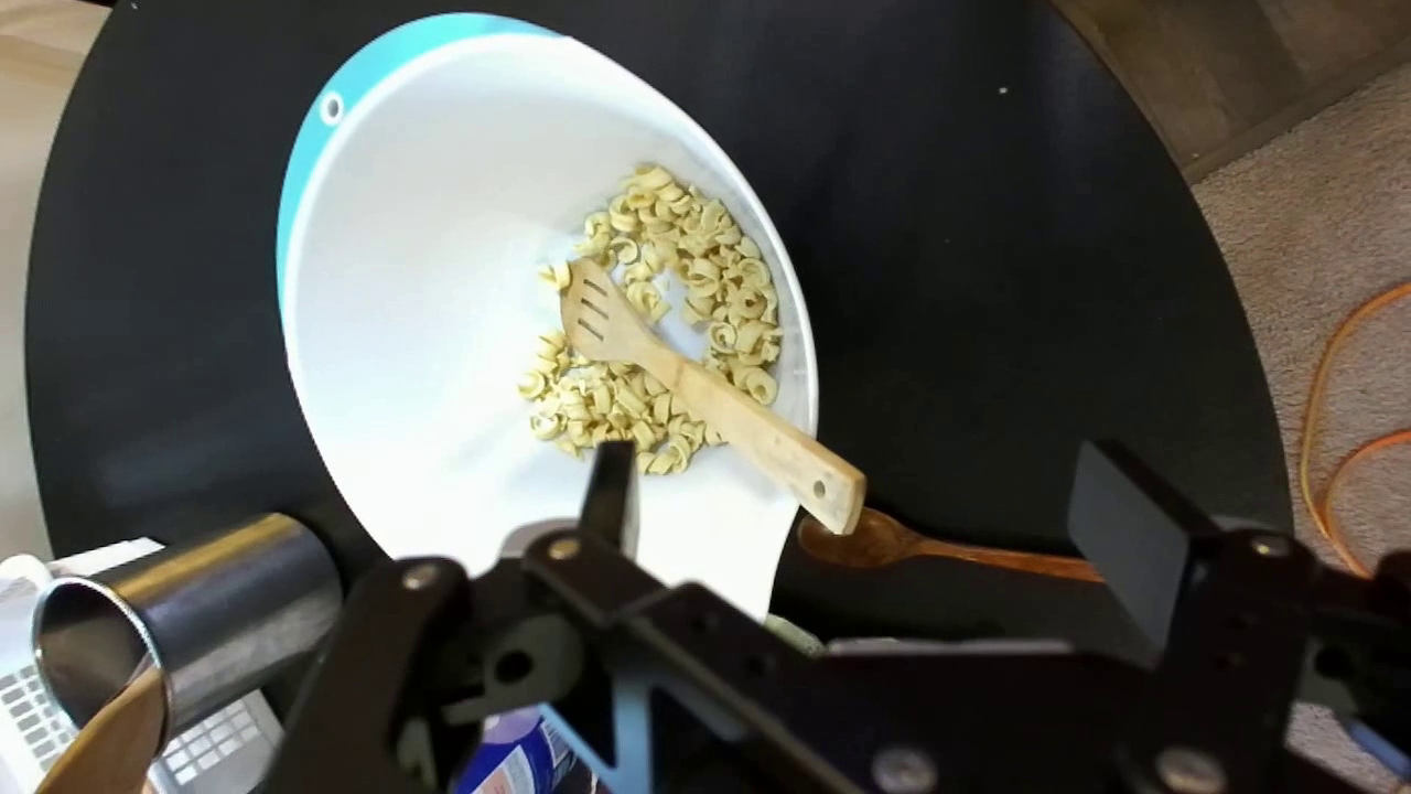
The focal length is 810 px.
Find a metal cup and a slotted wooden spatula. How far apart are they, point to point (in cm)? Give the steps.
Metal cup: at (223, 604), depth ≈ 59.5 cm
Slotted wooden spatula: at (610, 334), depth ≈ 49.6 cm
Offset in the image plane ≈ 35.3 cm
Depth offset = 59.5 - 49.6 = 9.9 cm
Distance = √(offset in the image plane² + depth offset²) = √(35.3² + 9.9²) = 36.7 cm
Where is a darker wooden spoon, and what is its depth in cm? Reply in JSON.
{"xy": [884, 542], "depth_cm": 48.3}
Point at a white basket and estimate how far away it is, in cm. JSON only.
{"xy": [217, 757], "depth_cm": 68.7}
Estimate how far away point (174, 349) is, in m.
0.71
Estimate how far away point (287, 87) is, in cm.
60.7
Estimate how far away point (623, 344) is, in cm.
48.4
